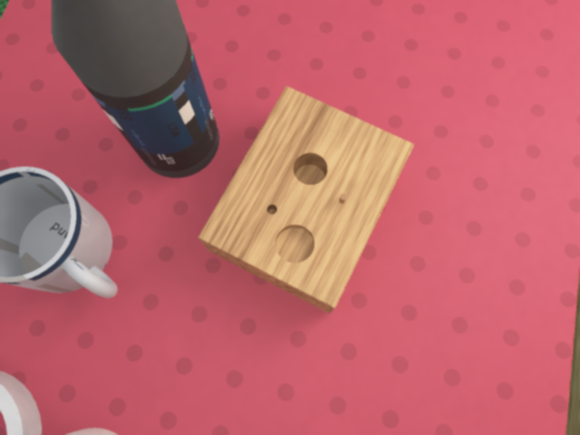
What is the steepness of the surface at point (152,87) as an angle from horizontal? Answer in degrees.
89°

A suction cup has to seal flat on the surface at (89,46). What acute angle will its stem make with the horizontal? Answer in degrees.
25°

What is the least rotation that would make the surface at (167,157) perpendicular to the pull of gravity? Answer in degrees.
90°

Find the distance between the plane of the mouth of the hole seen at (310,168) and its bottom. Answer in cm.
2.2 cm

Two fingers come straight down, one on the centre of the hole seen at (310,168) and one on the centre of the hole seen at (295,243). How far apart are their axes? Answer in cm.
5.4 cm

